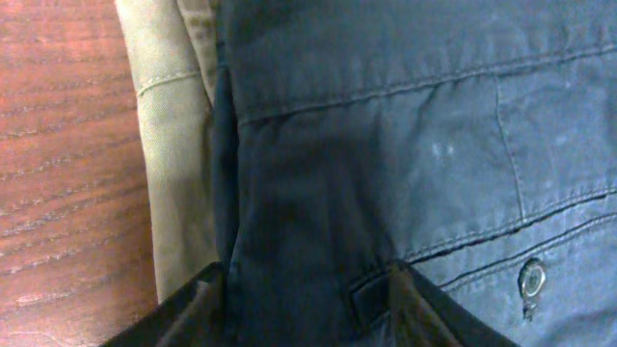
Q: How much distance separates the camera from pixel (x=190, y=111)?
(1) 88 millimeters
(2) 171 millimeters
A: (1)
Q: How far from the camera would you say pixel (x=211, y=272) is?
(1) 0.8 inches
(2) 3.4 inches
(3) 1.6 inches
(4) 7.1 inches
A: (2)
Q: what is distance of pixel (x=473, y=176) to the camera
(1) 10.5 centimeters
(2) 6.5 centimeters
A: (1)
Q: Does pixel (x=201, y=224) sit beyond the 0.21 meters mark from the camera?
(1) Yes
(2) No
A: (2)
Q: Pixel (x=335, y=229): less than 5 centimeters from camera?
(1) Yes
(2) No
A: (2)
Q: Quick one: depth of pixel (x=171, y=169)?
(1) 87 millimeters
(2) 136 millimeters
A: (1)
